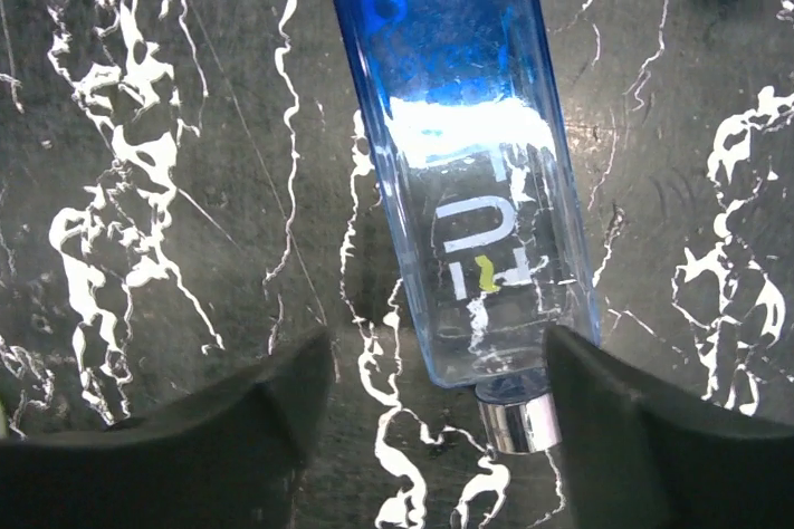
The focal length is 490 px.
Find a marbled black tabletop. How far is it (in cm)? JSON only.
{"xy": [752, 145], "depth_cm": 20.2}
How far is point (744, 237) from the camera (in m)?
0.209
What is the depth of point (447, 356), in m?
0.218
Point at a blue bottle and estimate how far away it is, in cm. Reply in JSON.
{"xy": [472, 223], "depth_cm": 21.0}
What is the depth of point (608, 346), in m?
0.219
